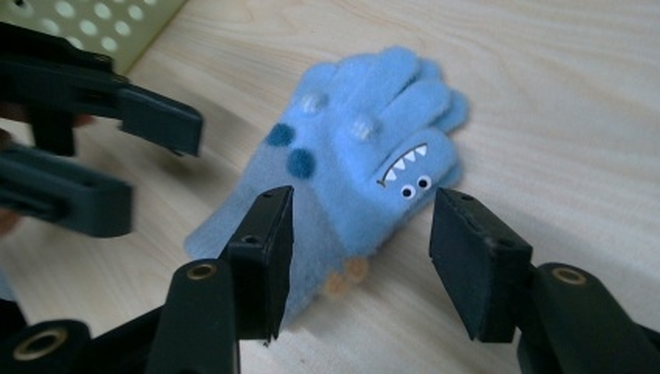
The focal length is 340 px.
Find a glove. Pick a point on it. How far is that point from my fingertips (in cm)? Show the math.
Where the fingertips would meet: at (356, 206), depth ≈ 11.2 cm
Glove: at (366, 156), depth ≈ 14.8 cm
Ahead = object depth - fingertip depth = 14.8 - 11.2 = 3.6 cm
Right of the fingertips ≈ 0.7 cm
Down from the fingertips ≈ -2.0 cm
Straight-line distance = sqrt(ahead^2 + right^2 + down^2) = sqrt(3.6^2 + 0.7^2 + (-2.0)^2) = 4.2 cm
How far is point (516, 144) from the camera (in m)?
0.138
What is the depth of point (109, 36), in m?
0.240
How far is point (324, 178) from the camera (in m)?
0.151
